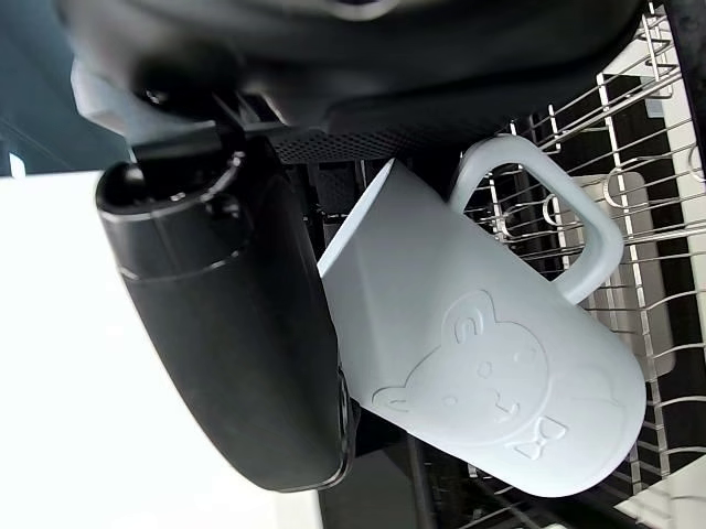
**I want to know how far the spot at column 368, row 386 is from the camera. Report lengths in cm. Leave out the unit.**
8.9

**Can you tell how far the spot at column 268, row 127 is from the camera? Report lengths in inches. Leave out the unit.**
2.3

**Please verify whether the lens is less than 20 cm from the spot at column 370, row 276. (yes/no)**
yes

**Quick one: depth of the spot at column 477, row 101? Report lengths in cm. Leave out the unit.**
5.5

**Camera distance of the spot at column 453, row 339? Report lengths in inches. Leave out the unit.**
3.4

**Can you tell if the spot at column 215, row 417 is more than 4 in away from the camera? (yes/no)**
no

